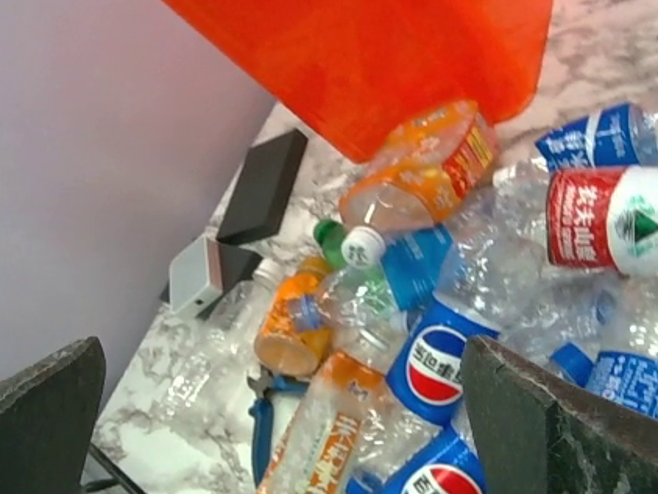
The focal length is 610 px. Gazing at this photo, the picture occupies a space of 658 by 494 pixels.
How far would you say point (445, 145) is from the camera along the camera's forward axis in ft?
1.68

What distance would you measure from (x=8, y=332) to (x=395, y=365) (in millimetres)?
581

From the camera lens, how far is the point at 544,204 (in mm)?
436

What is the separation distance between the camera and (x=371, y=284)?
0.49 metres

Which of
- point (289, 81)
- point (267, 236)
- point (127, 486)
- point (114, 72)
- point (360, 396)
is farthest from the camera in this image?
point (114, 72)

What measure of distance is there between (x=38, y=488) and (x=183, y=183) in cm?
84.9

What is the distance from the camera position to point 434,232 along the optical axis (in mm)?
497

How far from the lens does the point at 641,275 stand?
402 millimetres

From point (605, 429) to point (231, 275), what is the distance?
2.176ft

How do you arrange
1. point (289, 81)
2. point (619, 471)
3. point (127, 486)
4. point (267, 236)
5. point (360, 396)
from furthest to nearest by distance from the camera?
point (267, 236) > point (127, 486) > point (289, 81) > point (360, 396) > point (619, 471)

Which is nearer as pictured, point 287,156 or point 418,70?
point 418,70

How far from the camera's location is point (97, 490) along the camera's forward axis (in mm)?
706

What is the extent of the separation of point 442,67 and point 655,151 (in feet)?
0.65

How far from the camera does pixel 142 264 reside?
0.90 metres

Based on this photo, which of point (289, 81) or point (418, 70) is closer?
point (418, 70)

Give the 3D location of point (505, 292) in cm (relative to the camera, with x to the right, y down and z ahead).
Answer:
(11.5, 3.0, 40.3)

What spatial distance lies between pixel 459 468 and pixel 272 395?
26.3cm

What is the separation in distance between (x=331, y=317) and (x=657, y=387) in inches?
9.69

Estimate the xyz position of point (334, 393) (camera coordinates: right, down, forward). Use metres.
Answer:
(0.004, 0.116, 0.480)

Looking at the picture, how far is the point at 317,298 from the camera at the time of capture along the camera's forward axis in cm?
51.1

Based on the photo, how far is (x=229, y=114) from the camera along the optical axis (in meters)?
0.97

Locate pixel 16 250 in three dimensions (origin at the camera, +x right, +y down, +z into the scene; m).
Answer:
(-0.411, 0.004, 0.784)

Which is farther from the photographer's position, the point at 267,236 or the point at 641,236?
the point at 267,236
